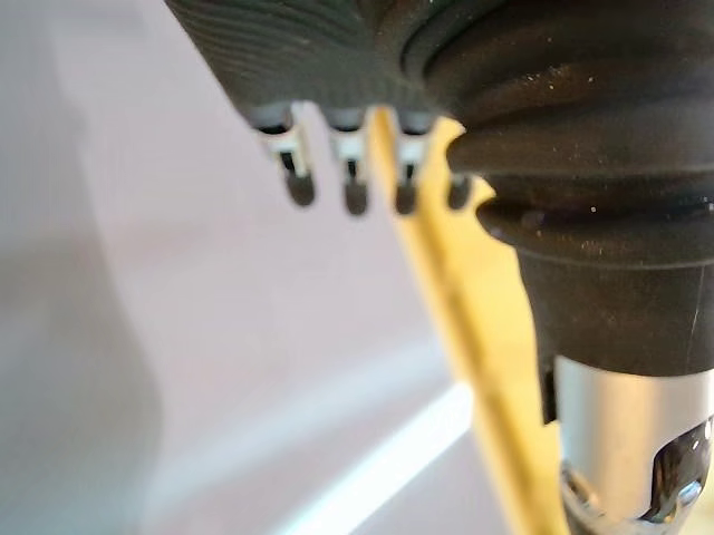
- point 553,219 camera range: 6.7 cm
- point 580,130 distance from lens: 5.4 cm
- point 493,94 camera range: 6.4 cm
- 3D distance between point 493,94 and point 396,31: 2.5 cm
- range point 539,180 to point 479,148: 1.3 cm
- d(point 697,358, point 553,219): 4.3 cm
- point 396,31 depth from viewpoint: 7.1 cm
